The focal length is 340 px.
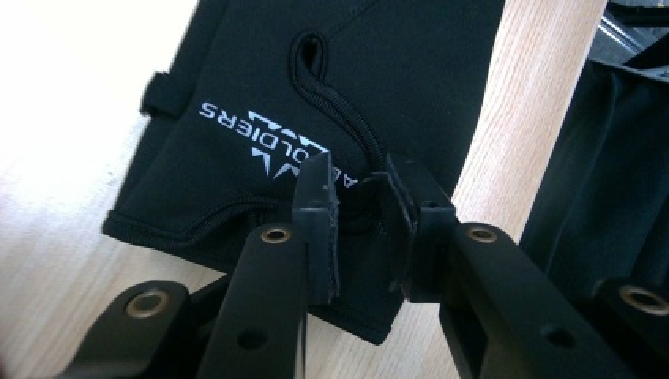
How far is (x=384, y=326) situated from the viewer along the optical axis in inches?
4.17

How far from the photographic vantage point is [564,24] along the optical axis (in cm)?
16.3

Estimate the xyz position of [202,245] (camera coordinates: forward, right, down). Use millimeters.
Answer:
(97, -37, 16)

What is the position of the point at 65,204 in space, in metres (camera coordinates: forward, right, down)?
(0.112, -0.088, 0.005)

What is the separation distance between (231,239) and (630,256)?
19.5cm

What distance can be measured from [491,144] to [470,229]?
8.8 centimetres

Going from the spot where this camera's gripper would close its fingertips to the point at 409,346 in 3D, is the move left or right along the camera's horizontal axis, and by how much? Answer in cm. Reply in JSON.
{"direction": "right", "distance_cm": 1.9}

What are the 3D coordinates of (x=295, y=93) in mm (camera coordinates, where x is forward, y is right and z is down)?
(103, -12, -29)

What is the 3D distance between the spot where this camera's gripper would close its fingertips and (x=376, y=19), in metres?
0.06

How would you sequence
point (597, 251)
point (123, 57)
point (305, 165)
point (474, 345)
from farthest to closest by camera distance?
point (597, 251) → point (123, 57) → point (305, 165) → point (474, 345)

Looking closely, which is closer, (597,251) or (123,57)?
(123,57)

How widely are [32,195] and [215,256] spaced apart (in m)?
0.07

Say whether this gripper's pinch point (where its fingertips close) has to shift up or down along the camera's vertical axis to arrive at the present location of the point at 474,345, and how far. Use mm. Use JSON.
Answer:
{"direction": "down", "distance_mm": 28}

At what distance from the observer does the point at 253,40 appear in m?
0.10

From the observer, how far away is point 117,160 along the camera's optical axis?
0.12 meters

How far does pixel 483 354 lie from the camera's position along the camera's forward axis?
0.06 meters

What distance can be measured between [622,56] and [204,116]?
4.379ft

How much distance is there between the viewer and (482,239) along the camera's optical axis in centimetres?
7.2

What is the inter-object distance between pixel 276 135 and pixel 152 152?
36mm

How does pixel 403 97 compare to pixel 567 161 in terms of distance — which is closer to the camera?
pixel 403 97

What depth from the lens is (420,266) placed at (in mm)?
80

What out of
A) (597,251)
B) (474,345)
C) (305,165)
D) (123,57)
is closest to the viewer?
(474,345)

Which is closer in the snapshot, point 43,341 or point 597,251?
point 43,341

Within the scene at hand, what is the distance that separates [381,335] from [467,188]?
0.07 meters

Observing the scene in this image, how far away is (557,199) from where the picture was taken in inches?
7.05

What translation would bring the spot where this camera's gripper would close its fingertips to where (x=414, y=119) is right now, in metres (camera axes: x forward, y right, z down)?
(0.005, 0.017, -0.026)

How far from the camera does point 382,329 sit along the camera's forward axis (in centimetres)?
10.6
